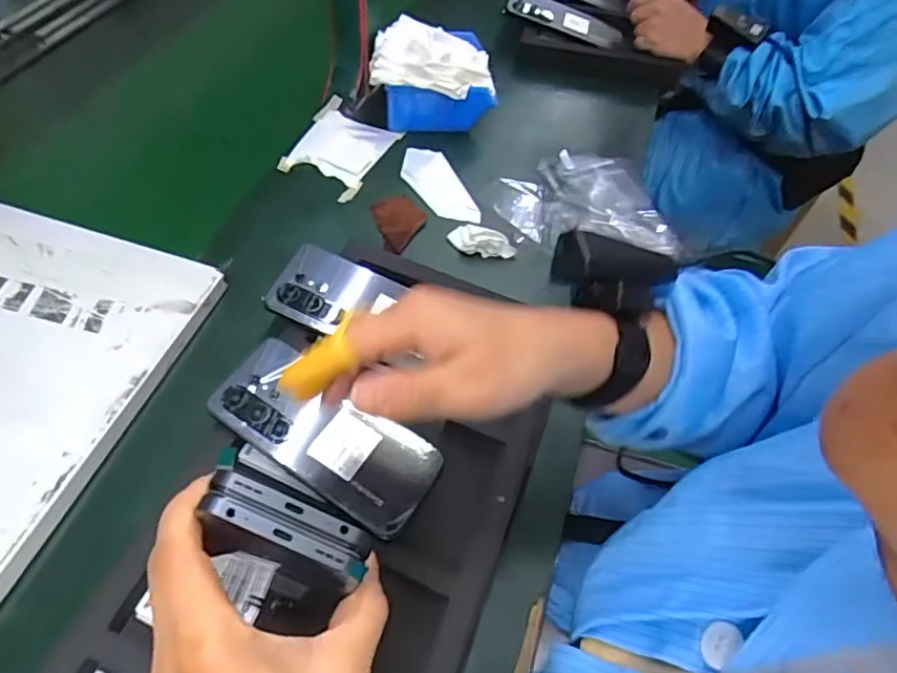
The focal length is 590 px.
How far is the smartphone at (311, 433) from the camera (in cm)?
43.1
